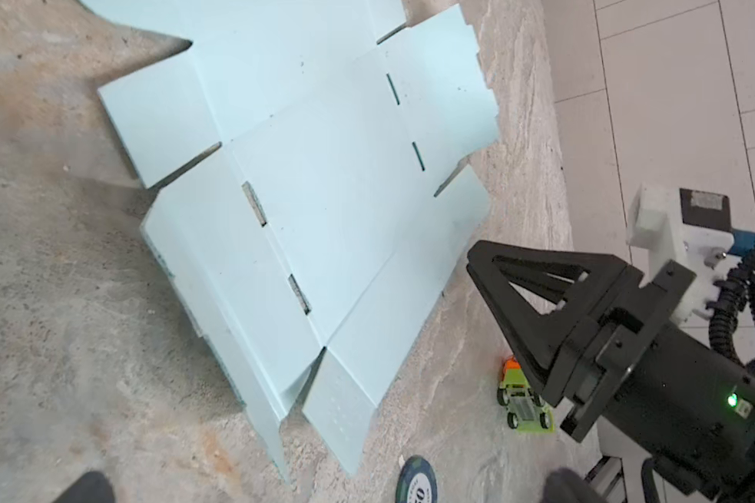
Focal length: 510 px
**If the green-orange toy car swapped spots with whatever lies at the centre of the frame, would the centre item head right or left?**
right

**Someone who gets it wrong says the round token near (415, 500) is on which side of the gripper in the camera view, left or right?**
left

